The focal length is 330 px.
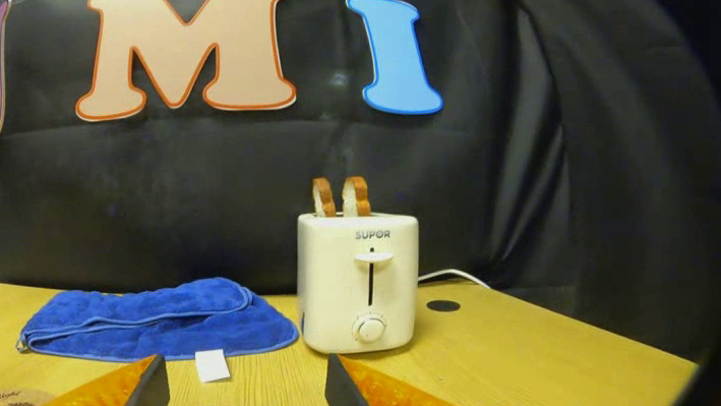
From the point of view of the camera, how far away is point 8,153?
0.316m

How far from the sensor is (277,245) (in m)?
0.547

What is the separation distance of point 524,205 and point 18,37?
1189mm

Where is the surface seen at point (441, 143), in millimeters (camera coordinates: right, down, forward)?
(174, -136, 652)

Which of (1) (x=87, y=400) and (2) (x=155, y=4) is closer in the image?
(1) (x=87, y=400)

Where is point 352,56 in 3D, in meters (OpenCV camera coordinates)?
(0.005, -0.331, 0.597)

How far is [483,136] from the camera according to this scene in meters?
0.689

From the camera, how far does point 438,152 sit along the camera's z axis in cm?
64.9

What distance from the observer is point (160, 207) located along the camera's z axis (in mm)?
470

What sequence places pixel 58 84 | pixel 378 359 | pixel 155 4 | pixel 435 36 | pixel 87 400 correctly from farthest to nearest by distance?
1. pixel 435 36
2. pixel 155 4
3. pixel 58 84
4. pixel 378 359
5. pixel 87 400

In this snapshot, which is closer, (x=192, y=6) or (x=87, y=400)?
(x=87, y=400)

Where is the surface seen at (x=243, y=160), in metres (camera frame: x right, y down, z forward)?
(-0.194, -0.085, 0.519)

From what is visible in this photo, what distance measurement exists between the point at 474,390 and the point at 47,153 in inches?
28.96

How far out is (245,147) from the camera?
0.520 meters

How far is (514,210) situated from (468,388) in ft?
1.789

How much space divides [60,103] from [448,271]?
859 mm

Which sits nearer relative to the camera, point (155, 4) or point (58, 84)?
point (58, 84)

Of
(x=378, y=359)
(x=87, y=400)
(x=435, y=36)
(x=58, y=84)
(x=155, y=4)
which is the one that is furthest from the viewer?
(x=435, y=36)

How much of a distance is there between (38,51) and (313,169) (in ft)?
2.069

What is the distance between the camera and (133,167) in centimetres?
44.8

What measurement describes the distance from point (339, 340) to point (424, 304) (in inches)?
9.71

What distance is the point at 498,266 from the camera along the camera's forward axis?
703 millimetres

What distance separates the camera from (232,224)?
517 millimetres
